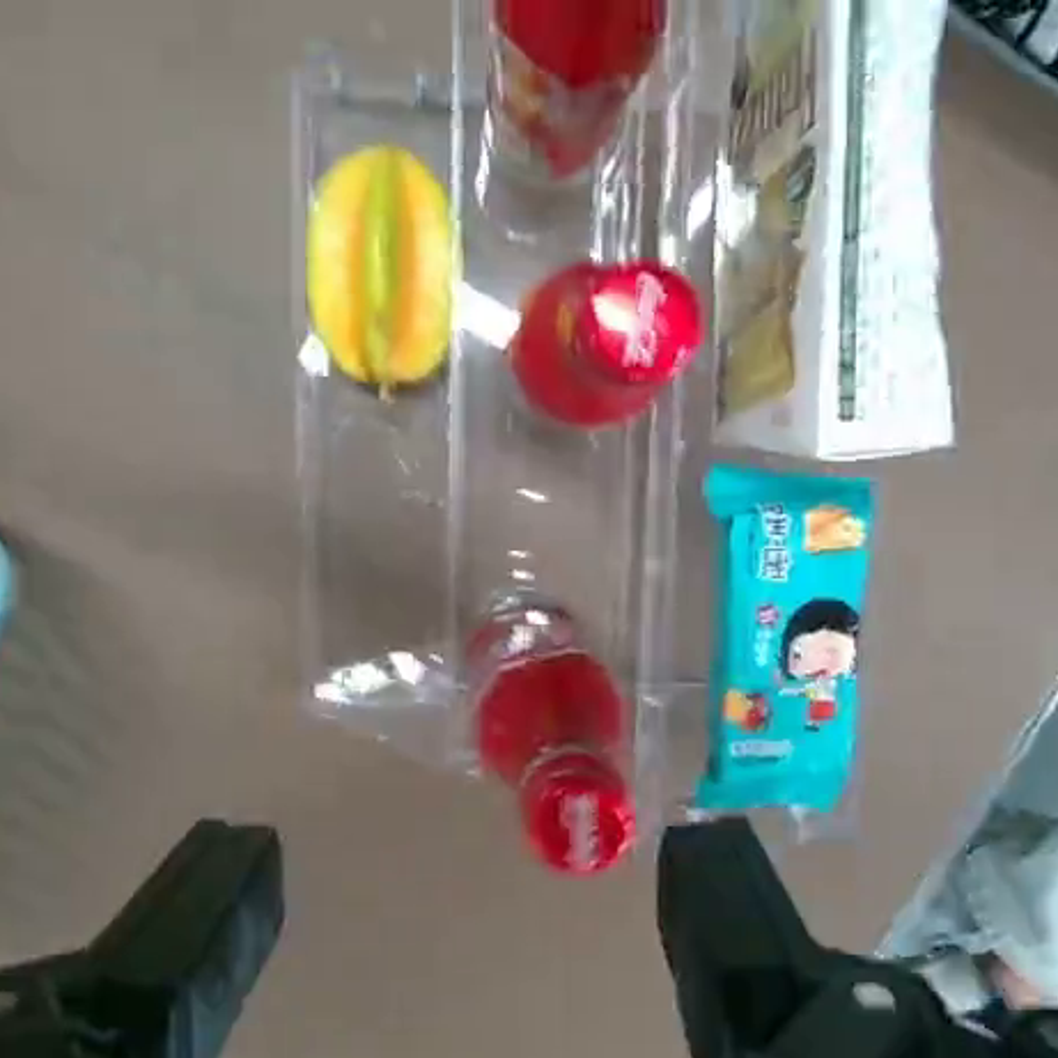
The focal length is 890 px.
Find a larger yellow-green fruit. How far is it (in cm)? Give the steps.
Position in the image: (379, 228)
Edges: (308, 271), (455, 271)
Apparent span = 455 - 308 = 147 px
Physical span ~ 6.6 cm
Depth = focal length * physical span / apparent span = 890 * 6.6 / 147 = 40.0 cm
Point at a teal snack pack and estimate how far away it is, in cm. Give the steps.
Position in the image: (797, 529)
Edges: (780, 806), (790, 476)
Apparent span = sqrt((790 - 780)**2 + (806 - 476)**2) = 330 px
Physical span ~ 11.7 cm
Depth = focal length * physical span / apparent span = 890 * 11.7 / 330 = 31.6 cm
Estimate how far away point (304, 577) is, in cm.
46.6
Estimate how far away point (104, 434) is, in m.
0.446
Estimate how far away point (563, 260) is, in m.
0.452
